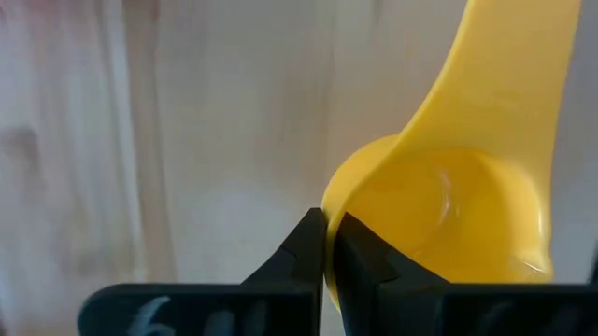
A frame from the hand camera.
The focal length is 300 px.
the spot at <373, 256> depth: 2.8 in
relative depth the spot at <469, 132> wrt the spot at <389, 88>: -1.5 in
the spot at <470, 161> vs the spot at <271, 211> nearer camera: The spot at <470, 161>
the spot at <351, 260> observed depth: 2.9 in
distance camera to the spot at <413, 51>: 5.1 in
